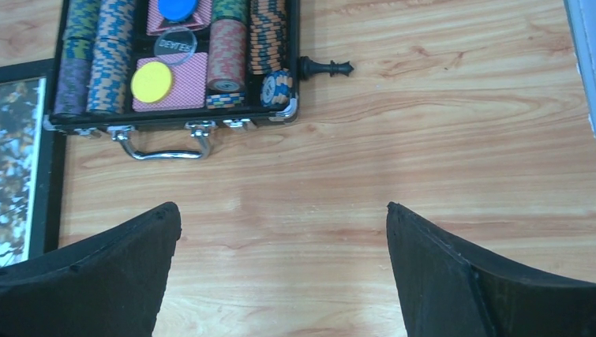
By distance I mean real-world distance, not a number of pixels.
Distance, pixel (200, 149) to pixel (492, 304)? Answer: approx. 13.8 in
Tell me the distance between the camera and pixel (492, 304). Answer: approx. 2.6 in
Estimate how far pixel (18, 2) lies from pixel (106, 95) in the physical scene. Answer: approx. 10.7 in
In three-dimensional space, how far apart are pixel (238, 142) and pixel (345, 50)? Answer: approx. 6.1 in
